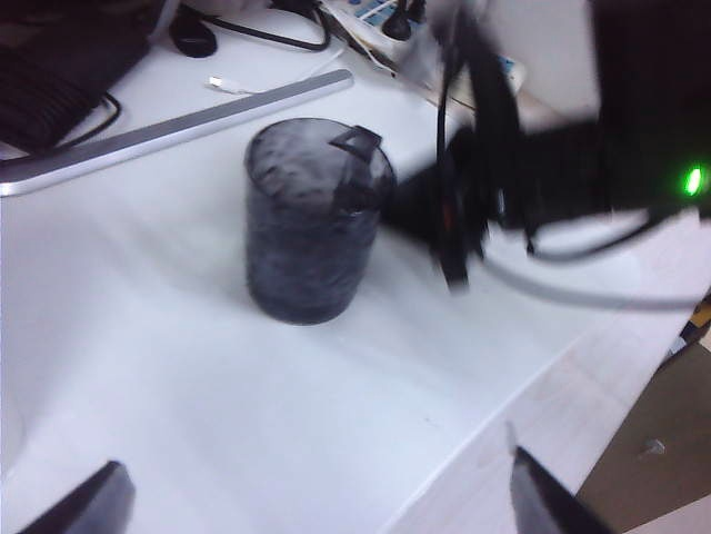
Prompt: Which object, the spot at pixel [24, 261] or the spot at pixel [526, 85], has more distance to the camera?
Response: spot at pixel [526, 85]

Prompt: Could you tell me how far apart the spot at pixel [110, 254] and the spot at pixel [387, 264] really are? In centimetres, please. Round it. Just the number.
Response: 18

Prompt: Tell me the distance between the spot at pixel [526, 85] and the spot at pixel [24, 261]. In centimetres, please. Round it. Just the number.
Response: 59

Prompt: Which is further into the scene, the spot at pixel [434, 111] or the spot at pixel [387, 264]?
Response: spot at pixel [434, 111]

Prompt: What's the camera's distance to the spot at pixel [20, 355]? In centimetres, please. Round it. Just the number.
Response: 26

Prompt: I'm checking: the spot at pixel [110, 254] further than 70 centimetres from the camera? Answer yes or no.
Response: no

